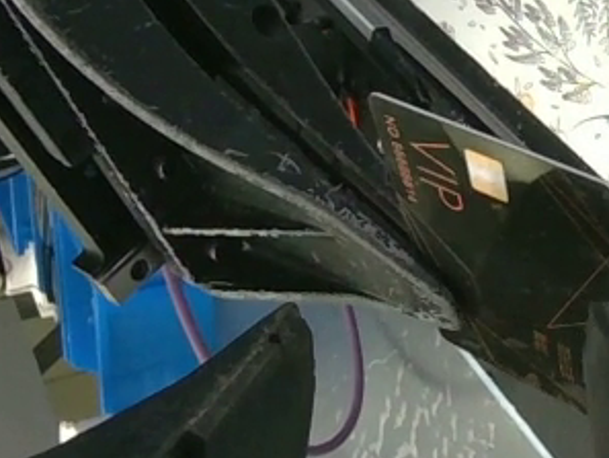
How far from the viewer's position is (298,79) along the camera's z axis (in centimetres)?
21.0

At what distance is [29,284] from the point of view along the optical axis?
1.486 m

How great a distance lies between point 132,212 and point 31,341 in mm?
2797

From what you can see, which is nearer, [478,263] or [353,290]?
[478,263]

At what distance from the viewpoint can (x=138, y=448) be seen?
0.290ft

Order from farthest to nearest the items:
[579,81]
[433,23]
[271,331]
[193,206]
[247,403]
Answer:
[433,23], [579,81], [193,206], [271,331], [247,403]

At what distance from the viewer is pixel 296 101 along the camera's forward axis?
0.684ft

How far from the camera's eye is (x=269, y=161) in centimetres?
20.3

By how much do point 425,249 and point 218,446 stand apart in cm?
11.4

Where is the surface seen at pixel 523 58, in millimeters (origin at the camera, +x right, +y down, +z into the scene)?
(108, -84, 426)

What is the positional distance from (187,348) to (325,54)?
16.04 inches

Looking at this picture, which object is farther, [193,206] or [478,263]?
[193,206]

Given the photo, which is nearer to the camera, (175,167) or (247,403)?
(247,403)

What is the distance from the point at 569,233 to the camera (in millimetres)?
158

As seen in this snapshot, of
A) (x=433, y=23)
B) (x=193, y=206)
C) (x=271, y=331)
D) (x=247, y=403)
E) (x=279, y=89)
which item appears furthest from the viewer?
(x=433, y=23)

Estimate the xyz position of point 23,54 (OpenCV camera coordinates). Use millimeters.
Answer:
(-59, -38, 203)

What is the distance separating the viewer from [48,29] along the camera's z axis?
0.626 ft

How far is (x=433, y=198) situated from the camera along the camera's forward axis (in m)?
0.187

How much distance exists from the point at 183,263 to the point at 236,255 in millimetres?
15

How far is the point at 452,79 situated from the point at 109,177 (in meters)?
0.293

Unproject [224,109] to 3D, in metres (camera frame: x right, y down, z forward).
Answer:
(-0.017, -0.027, 0.204)

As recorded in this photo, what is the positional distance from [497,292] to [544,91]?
0.835 ft

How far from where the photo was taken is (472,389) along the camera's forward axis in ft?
1.697
